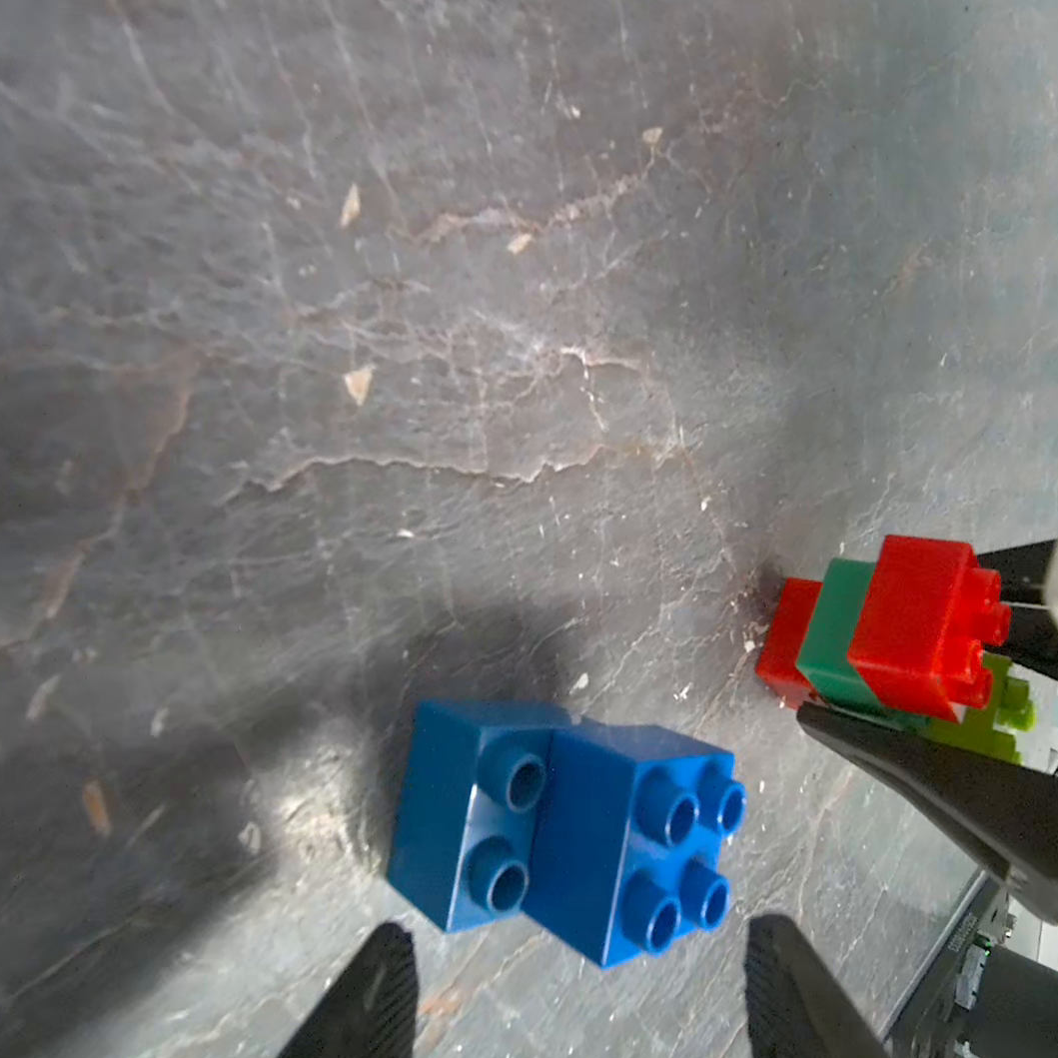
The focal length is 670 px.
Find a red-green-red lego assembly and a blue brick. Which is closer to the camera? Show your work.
Red-green-red lego assembly: at (932, 617), depth ≈ 15.8 cm
Blue brick: at (480, 746), depth ≈ 11.0 cm
Comparison: 11.0 < 15.8
Answer: blue brick
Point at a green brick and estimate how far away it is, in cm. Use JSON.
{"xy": [825, 667], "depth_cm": 17.9}
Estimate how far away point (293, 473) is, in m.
0.10
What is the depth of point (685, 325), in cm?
16.2
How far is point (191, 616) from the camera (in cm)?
9.3
